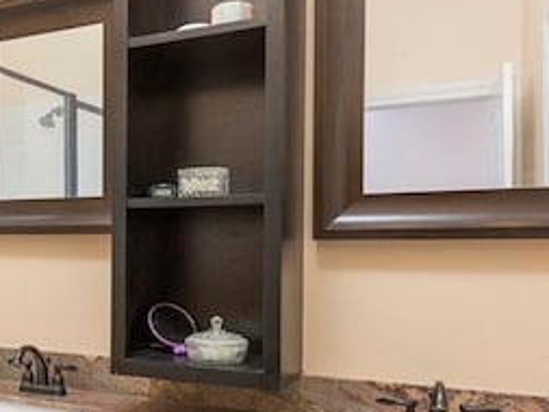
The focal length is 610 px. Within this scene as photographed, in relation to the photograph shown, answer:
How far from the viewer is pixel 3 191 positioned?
6.16ft

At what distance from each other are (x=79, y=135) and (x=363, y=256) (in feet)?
2.97

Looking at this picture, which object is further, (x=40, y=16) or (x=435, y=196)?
(x=40, y=16)

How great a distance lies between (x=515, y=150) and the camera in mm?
1572

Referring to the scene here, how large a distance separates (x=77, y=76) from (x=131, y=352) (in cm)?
89

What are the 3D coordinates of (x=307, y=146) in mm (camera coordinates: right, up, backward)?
(64, 147, -1661)

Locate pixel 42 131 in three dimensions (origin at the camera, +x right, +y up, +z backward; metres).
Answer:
(-0.75, 0.25, -1.88)

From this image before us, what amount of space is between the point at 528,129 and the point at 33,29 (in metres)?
1.41

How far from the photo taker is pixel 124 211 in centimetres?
152

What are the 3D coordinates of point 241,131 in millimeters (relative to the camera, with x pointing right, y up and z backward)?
(-104, 200, -1724)

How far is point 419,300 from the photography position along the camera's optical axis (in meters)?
1.60

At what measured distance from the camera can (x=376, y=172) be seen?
63.8 inches

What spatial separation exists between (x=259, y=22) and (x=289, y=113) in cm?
22

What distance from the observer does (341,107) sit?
64.5 inches

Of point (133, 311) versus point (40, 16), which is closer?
point (133, 311)

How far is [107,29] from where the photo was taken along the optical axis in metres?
1.84

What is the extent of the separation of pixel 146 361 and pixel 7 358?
658 mm

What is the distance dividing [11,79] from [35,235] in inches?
20.8

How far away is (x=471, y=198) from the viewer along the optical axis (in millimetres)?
1568

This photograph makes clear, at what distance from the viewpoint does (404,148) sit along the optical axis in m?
1.61
